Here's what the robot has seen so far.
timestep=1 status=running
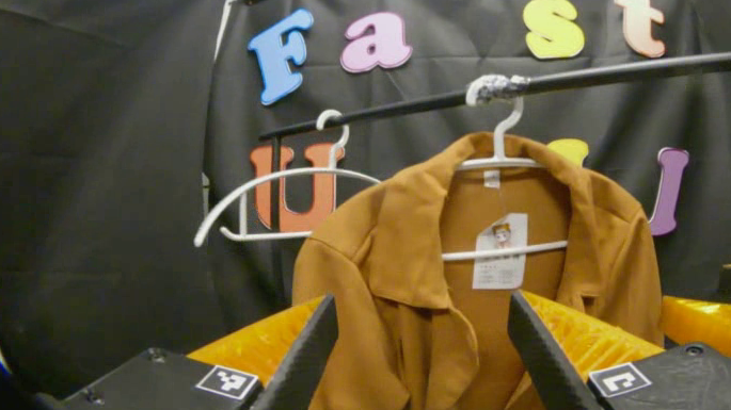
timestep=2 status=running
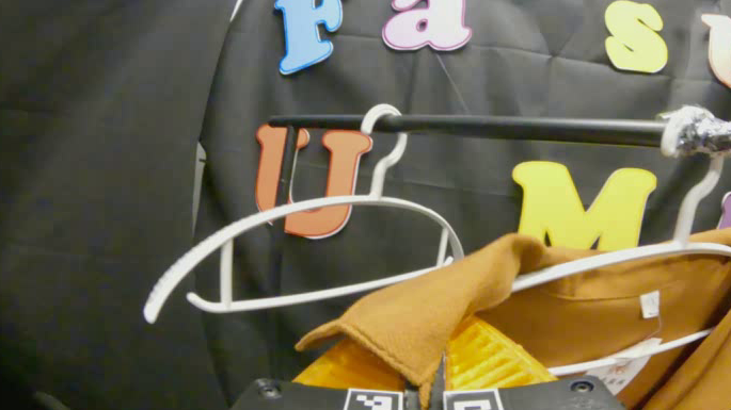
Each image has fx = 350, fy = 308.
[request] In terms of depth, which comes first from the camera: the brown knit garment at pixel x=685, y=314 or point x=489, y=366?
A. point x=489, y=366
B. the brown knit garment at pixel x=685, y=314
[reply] A
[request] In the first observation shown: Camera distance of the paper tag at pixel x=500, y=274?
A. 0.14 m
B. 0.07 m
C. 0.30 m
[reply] C
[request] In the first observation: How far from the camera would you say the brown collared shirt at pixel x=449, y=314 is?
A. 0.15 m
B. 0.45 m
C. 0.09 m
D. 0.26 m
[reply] D
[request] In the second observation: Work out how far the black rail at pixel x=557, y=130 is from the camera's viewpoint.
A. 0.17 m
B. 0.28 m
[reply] A
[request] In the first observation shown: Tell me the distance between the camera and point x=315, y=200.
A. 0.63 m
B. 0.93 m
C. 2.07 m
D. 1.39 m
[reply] B
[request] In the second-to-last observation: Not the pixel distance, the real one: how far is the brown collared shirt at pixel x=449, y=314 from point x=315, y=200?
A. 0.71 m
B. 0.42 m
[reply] A
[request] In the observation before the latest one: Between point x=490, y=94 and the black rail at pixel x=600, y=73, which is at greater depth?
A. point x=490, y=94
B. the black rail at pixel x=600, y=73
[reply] A
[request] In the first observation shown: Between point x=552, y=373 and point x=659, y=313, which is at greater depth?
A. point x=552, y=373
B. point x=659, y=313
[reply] B
